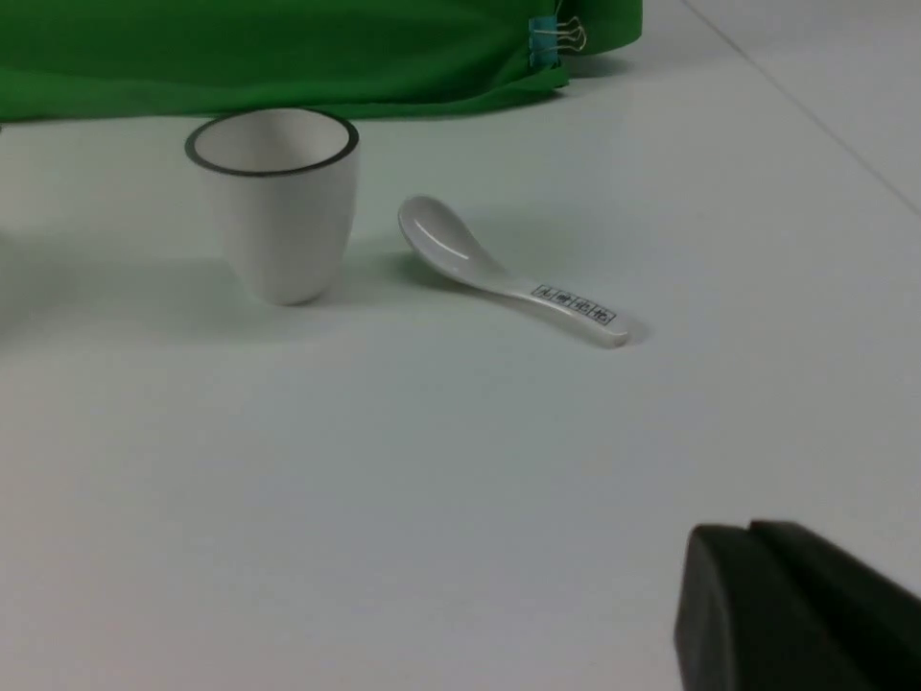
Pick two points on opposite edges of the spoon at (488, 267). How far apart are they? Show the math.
True size ≈ 12.8 cm
Endpoints: (399, 211), (613, 347)
Size in the image = √((613 − 399)² + (347 − 211)²) = 254 px
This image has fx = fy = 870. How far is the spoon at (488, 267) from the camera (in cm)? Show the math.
Depth = focal length × true size / size in the image = 870 × 12.8 / 254 = 43.8 cm
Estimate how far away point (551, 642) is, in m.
0.27
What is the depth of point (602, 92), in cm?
64.2
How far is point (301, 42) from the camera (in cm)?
60.2
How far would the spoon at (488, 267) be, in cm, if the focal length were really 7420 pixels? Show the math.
Depth = focal length × true size / size in the image = 7420 × 12.8 / 254 = 373.9 cm
